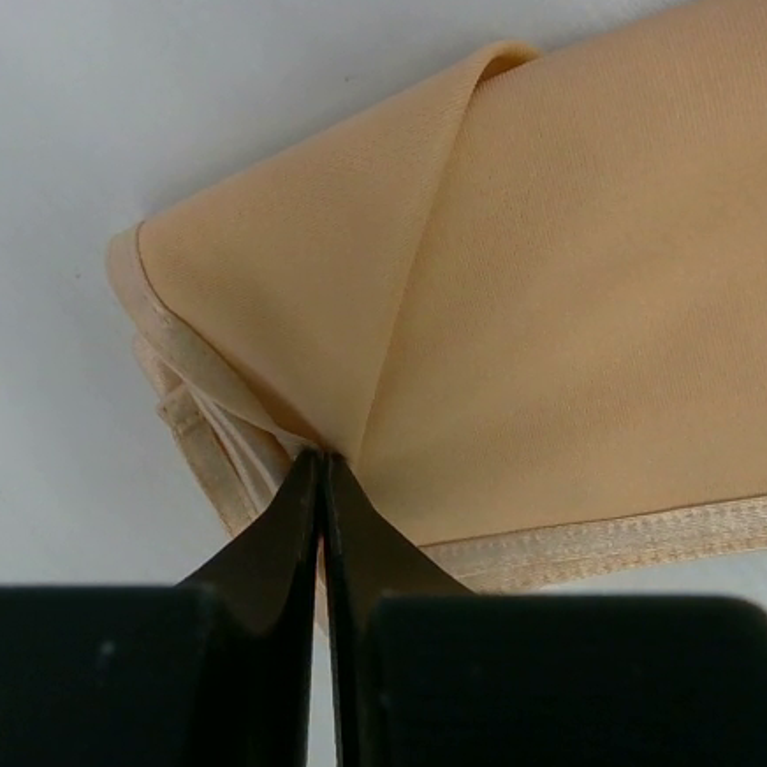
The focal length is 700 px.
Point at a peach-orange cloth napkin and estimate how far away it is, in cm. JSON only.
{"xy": [572, 289], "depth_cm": 13.0}
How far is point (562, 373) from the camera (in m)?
0.136
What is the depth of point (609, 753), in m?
0.031
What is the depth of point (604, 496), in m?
0.148
